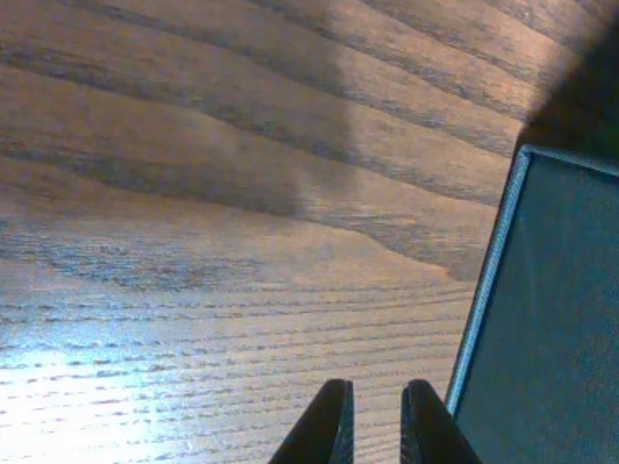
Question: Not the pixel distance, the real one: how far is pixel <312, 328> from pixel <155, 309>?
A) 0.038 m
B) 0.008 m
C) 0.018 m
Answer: A

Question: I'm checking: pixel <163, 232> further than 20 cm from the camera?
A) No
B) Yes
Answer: A

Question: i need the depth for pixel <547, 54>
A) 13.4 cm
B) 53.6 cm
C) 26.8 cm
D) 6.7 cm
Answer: A

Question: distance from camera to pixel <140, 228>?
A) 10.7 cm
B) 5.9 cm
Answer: A

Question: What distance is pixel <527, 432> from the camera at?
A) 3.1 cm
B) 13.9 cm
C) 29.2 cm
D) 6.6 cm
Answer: B

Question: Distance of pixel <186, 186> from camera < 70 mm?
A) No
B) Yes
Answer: A

